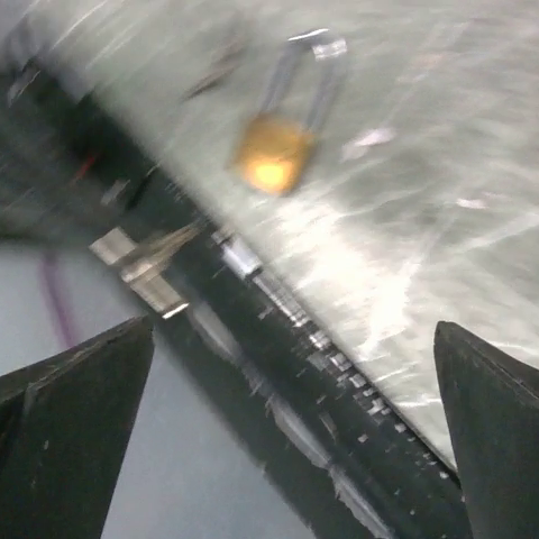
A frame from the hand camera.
The along-axis distance from the fingertips to the brass padlock works out to 22 centimeters.
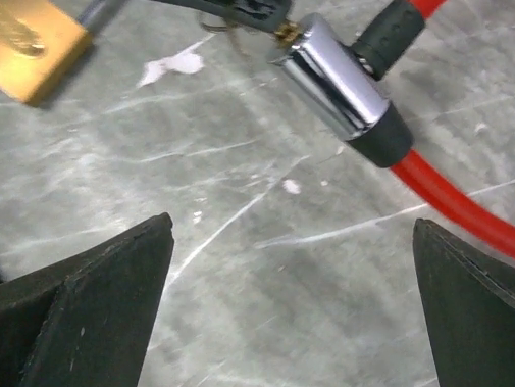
The along-axis distance from the fingertips to the padlock at column 9, row 32 works out to 10 centimeters.
